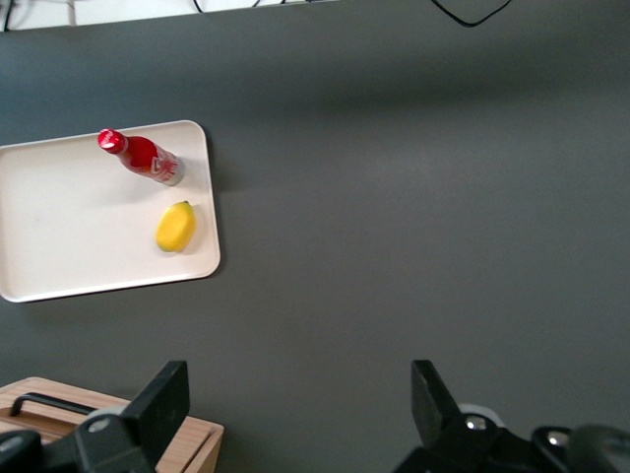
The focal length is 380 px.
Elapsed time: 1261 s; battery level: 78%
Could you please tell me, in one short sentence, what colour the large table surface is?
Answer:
The table surface is dark grey.
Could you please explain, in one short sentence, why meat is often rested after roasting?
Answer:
Resting lets the juices settle back into the meat so that it stays moist when cut.
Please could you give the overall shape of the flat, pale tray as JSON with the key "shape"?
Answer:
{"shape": "rectangle with rounded corners"}
In this picture, how far from the camera is the tray at 68,226?
Answer:
64.2 centimetres.
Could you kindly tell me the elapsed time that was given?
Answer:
1261 s
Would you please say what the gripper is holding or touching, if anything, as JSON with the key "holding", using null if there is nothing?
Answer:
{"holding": null}
